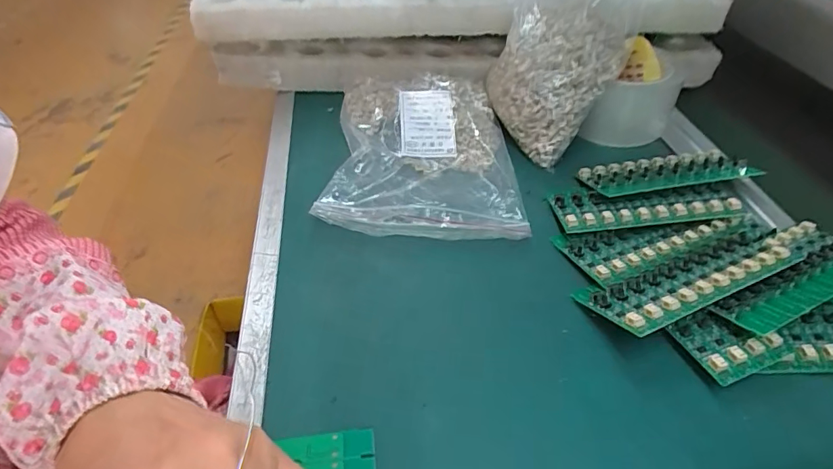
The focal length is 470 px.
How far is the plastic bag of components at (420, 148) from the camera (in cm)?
42.1
